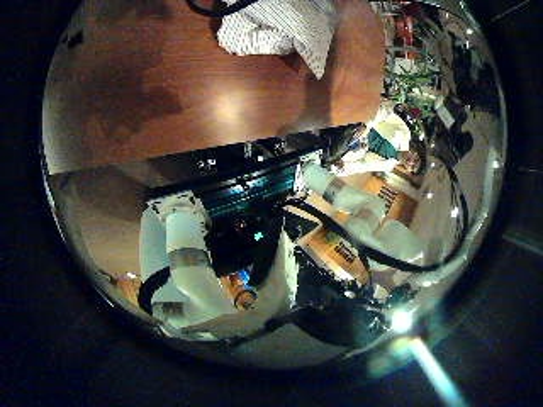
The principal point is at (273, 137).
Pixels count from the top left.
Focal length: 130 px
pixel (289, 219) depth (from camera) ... 444mm
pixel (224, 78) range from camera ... 187mm
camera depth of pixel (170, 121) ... 162mm
